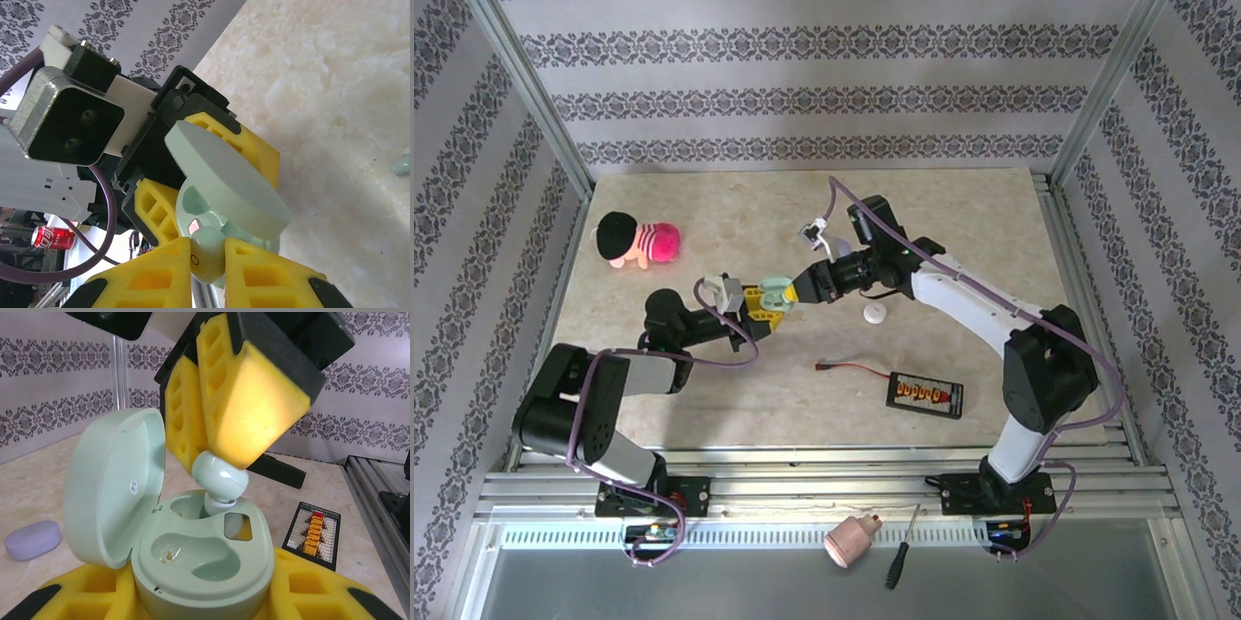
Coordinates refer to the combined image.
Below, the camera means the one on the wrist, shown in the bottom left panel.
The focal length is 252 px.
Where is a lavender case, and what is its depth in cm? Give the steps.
Position in the image: (32, 540)
Opposite edges: (27, 525), (39, 555)
Size in pixels = √((39 − 27)² + (555 − 525)²) = 32 px
Physical size ≈ 4.2 cm
Distance from the camera = focal length × physical size ÷ size in pixels = 252 × 4.2 ÷ 32 = 33.1 cm
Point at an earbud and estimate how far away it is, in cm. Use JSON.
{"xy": [221, 480], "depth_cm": 8.6}
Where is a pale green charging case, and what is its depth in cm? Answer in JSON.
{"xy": [205, 568], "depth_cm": 7.4}
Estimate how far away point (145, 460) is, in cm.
10.0
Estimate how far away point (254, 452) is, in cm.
8.9
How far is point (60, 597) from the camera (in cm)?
6.1
